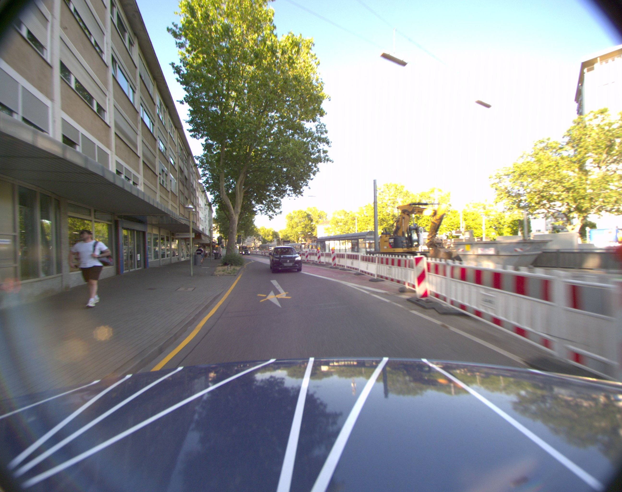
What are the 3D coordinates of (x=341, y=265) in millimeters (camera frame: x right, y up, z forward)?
(1869, -1078, 14033)

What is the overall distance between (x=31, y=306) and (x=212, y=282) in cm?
561

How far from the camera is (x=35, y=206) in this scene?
5912mm

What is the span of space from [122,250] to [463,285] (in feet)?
47.4

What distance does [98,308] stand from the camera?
19.3 ft

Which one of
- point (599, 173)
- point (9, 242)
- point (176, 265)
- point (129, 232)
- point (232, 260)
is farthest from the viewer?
point (599, 173)

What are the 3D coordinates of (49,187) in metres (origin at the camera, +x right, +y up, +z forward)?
(-6.57, 1.52, 5.47)

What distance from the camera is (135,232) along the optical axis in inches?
523

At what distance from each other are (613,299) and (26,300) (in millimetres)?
14912

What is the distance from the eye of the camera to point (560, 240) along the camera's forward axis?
1058cm

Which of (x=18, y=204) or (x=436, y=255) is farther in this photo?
(x=436, y=255)

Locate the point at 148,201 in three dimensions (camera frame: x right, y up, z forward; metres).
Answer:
(-6.26, 1.78, 8.35)

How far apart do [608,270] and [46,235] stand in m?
20.5

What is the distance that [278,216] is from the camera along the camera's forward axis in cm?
3443

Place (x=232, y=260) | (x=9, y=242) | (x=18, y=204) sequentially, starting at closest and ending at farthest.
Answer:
(x=9, y=242), (x=18, y=204), (x=232, y=260)

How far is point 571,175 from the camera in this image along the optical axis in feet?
96.5

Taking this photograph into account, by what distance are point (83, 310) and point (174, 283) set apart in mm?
4501

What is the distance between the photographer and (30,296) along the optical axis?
5644 mm

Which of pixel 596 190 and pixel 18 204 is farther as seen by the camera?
pixel 596 190

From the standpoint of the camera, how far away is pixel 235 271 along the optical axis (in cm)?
1445

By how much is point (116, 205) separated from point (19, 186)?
105 inches

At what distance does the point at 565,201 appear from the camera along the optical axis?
27329mm
